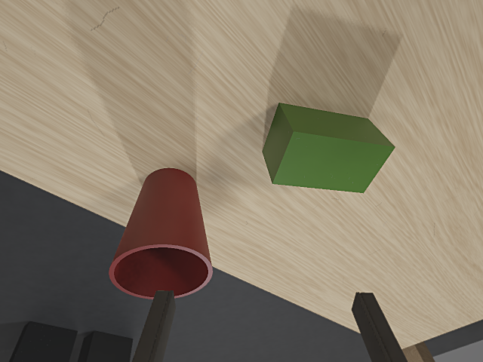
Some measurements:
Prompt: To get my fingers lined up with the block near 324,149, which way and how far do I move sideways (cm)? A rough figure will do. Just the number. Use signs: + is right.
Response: 5

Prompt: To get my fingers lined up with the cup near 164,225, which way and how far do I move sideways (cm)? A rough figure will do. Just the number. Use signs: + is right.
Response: -6

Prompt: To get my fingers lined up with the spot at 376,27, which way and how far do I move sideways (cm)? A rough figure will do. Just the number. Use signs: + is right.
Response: 8

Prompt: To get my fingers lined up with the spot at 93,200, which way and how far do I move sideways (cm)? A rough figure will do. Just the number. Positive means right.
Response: -14

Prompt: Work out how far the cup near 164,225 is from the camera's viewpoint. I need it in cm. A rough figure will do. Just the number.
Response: 18

